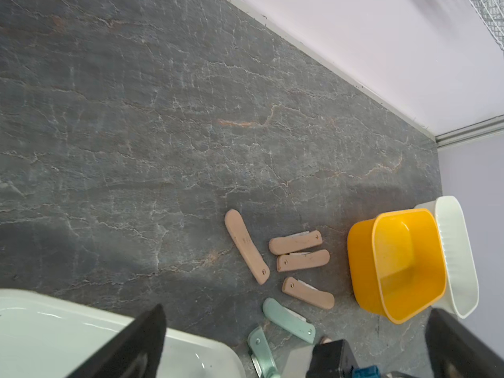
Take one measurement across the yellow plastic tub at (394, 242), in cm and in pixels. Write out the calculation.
Real size ≈ 19.5 cm
Edges: (388, 212), (406, 320)
Size in pixels = √((406 − 388)² + (320 − 212)²) = 109 px
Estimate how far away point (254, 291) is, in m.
0.351
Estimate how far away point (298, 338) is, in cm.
37.8
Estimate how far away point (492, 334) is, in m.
0.695
